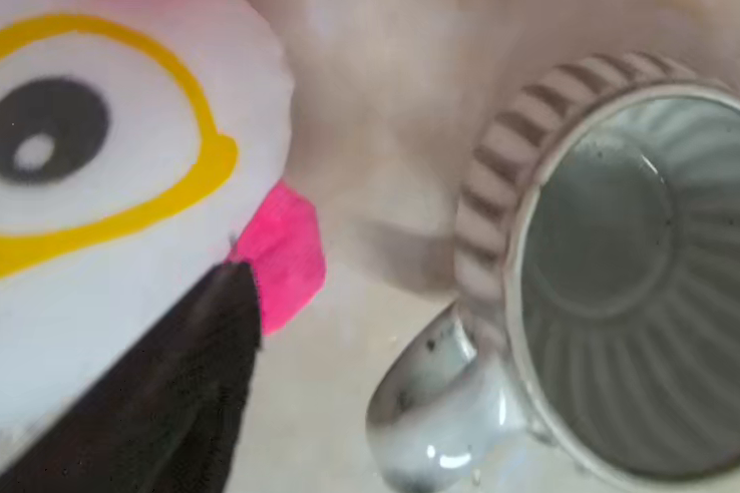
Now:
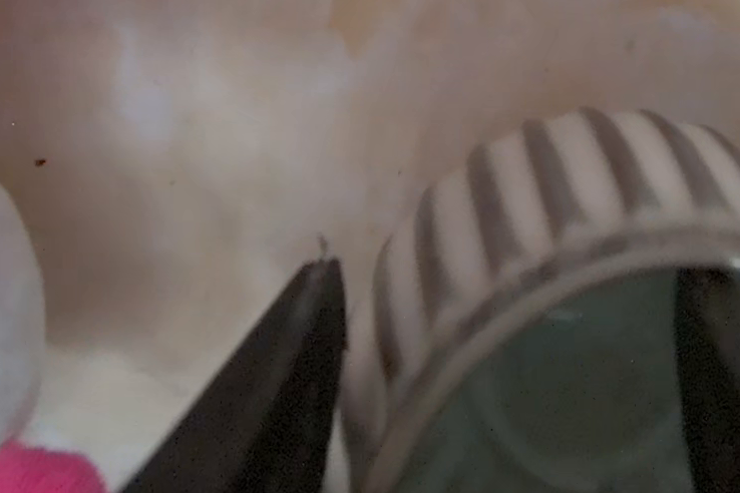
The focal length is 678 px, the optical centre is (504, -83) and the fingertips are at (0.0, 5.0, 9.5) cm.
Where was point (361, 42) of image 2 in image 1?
[467, 0]
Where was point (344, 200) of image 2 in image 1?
[445, 102]
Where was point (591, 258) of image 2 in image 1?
[647, 85]
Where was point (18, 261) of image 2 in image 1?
[290, 76]
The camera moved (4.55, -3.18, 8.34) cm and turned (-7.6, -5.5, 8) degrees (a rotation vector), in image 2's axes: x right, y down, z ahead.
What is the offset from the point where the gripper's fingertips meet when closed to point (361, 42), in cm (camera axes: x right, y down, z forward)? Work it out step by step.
Match in image 1: (467, 0)
Lens distortion: small
Without the rotation = (467, 0) rotated by (7.6, 5.5, -8) degrees = (538, -90)
Parallax in x = 538 - 361 = 177 px
Pixels from centre = 538 - 504 = 34 px
Depth = (focal length * move right - pixels from centre * move ahead) / parallax = (678 * 4.55 - 34 * 8.34) / 177 = (3084.9 - 283.56) / 177 = 2801.34 / 177 = 15.8 cm
Right of the camera ≈ -3.3 cm
Down from the camera ≈ 2.7 cm
From the fingertips = (right, down, depth) - fingertips = (-3.3, 2.7, 15.8) - (0.0, 5.0, 9.5) = (-3.3, -2.3, 6.3) cm
If I closed now, would that point be between the fingertips? no
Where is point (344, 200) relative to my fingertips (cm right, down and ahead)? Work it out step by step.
Match in image 1: (445, 102)
Lens distortion: small
Without the rotation = (445, 102) rotated by (7.6, 5.5, -8) degrees = (530, 10)
Parallax in y = 10 - 200 = -190 px
Pixels from centre = 10 - (-83) = 93 px
Depth = (focal length * move down - pixels from centre * move ahead) / parallax = (678 * (-3.18) - 93 * 8.34) / (-190) = (-2156.04 - 775.62) / (-190) = -2931.66 / (-190) = 15.4 cm
Right of the camera ≈ -3.7 cm
Down from the camera ≈ 6.1 cm
From the fingertips = (right, down, depth) - fingertips = (-3.7, 6.1, 15.4) - (0.0, 5.0, 9.5) = (-3.7, 1.1, 5.9) cm
If I closed now, would that point be between the fingertips? no
